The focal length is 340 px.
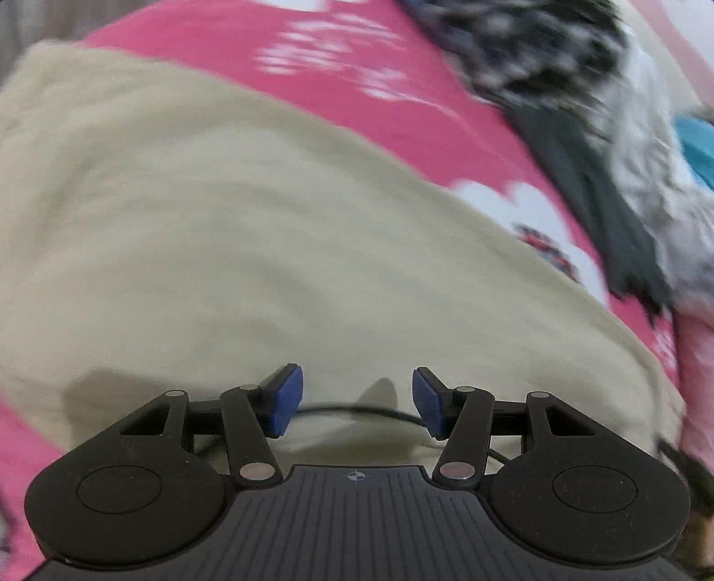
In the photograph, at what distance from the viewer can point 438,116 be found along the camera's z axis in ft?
0.891

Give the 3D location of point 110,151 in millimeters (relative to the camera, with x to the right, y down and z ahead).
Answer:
(-137, -78, 141)

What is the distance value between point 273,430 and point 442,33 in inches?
18.92

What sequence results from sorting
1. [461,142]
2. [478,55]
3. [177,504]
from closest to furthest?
[177,504] < [461,142] < [478,55]

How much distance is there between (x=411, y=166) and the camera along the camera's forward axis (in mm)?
231

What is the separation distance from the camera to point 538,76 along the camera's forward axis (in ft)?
1.086

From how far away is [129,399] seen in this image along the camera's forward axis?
0.376 feet

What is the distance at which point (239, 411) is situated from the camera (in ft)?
0.278

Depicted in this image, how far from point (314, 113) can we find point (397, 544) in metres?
0.234

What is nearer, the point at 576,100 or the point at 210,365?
the point at 210,365

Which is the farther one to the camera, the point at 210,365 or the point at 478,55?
the point at 478,55

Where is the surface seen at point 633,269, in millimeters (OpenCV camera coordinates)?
(351, -27, 325)

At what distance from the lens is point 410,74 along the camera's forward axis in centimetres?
28.0

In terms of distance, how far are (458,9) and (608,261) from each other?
370mm

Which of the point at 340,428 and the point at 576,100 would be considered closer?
the point at 340,428

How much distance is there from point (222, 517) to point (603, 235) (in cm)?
44.4

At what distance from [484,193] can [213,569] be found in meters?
0.287

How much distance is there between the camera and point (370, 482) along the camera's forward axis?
5.8 centimetres

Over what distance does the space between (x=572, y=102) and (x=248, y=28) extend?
0.426 metres

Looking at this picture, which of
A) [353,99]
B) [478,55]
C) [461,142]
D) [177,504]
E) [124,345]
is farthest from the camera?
[478,55]

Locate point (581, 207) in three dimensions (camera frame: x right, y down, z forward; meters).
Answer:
(0.270, -0.101, 0.335)

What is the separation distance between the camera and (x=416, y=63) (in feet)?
0.968

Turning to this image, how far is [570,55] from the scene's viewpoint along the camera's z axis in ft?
0.946
